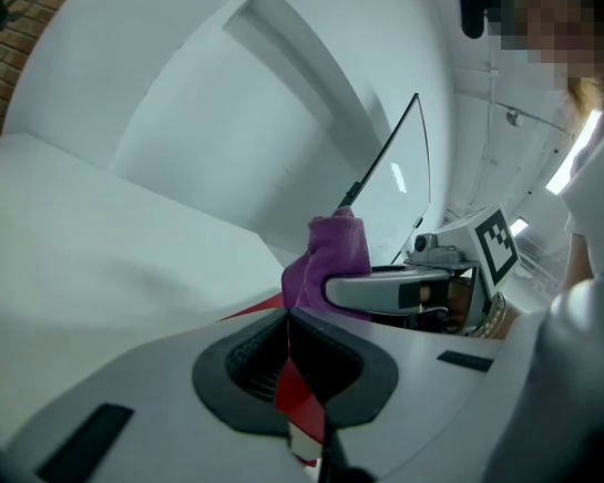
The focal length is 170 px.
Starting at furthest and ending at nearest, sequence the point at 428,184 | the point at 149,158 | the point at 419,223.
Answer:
the point at 419,223, the point at 428,184, the point at 149,158

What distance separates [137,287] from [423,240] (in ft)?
1.103

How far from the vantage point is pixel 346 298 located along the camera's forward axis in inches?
5.20

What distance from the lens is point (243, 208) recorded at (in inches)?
28.32

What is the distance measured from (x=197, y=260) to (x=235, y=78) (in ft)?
2.035

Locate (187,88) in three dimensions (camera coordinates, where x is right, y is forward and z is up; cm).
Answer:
(-35.9, 33.5, 49.2)

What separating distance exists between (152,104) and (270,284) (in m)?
0.650

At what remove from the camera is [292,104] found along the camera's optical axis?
22.33 inches

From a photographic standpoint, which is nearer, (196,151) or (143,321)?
(143,321)

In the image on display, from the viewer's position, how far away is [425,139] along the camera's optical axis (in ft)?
2.527

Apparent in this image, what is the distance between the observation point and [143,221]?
23.8cm

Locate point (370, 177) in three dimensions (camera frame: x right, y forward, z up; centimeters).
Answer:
(28.2, 63.1, 25.3)

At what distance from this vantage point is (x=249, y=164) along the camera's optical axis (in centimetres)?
62.3

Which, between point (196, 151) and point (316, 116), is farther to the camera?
point (316, 116)

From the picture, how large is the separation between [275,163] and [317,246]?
2.152 ft

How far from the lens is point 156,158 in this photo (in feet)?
1.322

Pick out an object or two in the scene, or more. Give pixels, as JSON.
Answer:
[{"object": "red book", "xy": [256, 307]}]

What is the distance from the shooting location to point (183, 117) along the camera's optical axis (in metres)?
0.384
